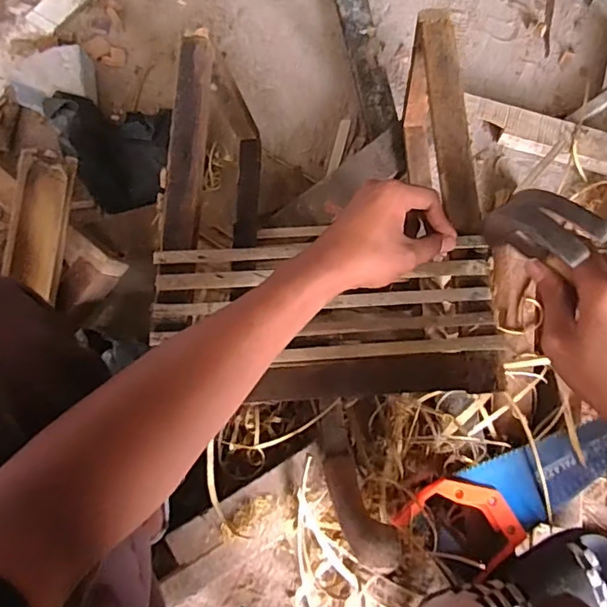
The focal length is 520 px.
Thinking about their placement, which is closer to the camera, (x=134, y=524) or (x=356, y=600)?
(x=134, y=524)

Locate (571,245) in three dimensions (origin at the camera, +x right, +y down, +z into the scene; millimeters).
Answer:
(170, -38, 317)

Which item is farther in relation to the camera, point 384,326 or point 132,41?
point 132,41

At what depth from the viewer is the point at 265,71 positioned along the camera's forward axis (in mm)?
883

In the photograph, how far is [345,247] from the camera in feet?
1.321

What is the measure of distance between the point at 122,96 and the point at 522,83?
2.335ft

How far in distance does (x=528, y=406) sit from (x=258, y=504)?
38.1 centimetres

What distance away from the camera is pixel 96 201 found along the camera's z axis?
84.5cm

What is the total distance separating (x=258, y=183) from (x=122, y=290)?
0.275 metres

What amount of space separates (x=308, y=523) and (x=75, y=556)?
40.9 centimetres

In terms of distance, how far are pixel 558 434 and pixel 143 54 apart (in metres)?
0.898

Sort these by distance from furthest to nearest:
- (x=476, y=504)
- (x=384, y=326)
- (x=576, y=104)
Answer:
1. (x=576, y=104)
2. (x=476, y=504)
3. (x=384, y=326)

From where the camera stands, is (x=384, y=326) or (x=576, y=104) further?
(x=576, y=104)

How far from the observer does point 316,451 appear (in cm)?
69.7

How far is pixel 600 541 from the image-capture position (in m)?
0.663

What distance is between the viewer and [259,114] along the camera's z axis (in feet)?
2.871

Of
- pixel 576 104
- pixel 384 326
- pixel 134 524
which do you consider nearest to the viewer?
pixel 134 524

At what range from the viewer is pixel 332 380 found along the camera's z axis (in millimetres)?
449

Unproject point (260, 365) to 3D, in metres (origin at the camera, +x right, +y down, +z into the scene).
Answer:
(-0.029, 0.041, 0.388)

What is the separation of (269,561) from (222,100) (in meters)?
0.608

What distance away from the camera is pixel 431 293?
455 mm

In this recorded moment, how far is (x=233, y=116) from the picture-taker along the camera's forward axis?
2.113 ft

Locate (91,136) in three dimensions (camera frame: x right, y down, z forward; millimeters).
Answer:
(-322, -263, 795)
